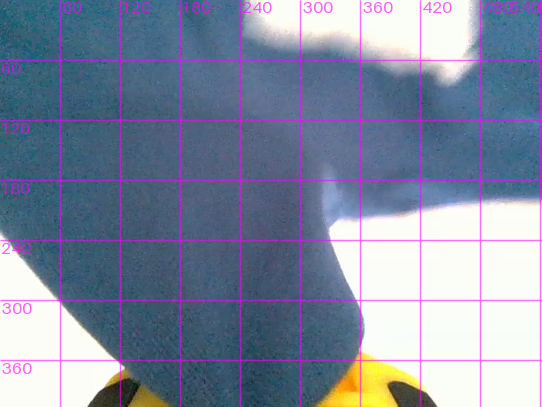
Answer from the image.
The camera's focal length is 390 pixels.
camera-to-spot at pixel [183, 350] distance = 3 inches
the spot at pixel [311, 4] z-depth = 10 inches
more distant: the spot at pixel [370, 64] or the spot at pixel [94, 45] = the spot at pixel [370, 64]
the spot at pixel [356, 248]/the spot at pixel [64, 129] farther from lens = the spot at pixel [356, 248]
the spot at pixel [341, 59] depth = 10 inches
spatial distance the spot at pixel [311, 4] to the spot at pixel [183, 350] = 9 inches
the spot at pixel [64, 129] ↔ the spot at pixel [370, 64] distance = 7 inches
